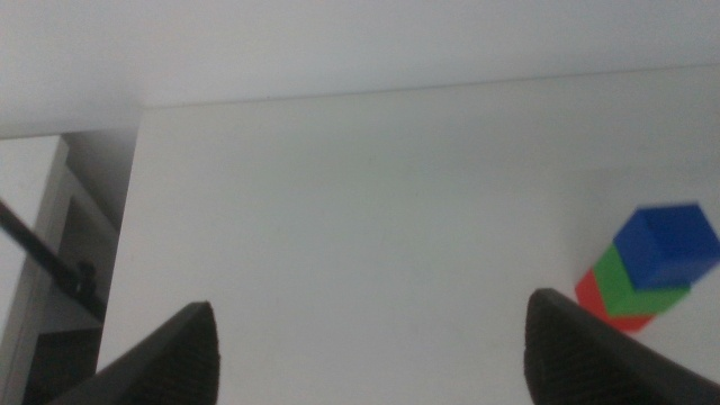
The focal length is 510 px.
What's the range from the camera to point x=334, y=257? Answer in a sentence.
In camera coordinates, point x=334, y=257 has a depth of 0.549 m.
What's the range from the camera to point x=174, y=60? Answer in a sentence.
In camera coordinates, point x=174, y=60 has a depth of 0.618 m.
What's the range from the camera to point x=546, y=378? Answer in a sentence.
In camera coordinates, point x=546, y=378 has a depth of 0.108 m.
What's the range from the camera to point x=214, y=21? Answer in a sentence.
In camera coordinates, point x=214, y=21 has a depth of 0.579 m.
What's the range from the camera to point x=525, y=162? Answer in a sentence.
In camera coordinates, point x=525, y=162 has a depth of 0.621 m.
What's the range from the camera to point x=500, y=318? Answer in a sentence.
In camera coordinates, point x=500, y=318 has a depth of 0.509 m.
